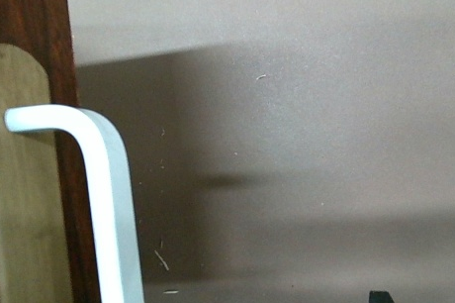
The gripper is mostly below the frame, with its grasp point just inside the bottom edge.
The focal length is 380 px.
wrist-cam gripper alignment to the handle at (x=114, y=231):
3.9 cm to the left and 4.4 cm up
